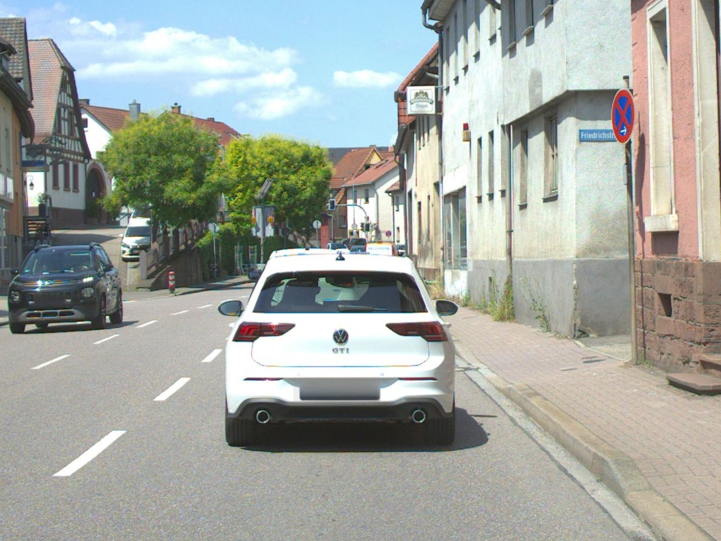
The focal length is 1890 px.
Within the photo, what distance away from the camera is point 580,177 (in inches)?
1041

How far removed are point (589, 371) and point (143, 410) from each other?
18.4 ft

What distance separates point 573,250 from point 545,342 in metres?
1.93

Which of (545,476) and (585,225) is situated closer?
(545,476)

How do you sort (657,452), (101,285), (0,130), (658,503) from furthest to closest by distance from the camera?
(0,130), (101,285), (657,452), (658,503)

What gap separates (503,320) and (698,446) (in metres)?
19.4

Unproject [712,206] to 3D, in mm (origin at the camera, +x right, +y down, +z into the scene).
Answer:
(3234, -579, 17296)

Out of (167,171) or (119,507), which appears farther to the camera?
(167,171)

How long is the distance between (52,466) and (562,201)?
1613 cm

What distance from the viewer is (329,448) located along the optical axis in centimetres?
1404

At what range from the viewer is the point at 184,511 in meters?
11.0

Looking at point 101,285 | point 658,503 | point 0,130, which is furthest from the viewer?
point 0,130

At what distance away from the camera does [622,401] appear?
16.2m

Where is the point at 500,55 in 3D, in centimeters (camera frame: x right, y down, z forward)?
(277, -422, 3740)

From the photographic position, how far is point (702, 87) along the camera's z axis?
17.7 metres

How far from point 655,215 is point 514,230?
1498cm

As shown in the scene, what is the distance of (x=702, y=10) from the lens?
1759 cm

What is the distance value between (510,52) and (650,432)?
22276 mm

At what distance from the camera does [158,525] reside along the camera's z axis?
1050 cm

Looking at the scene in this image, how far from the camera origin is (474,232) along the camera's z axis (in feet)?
149

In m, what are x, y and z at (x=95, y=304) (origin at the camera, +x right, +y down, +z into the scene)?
(-4.92, 0.62, 35.37)

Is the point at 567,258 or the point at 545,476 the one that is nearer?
the point at 545,476

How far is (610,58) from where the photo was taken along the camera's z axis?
994 inches
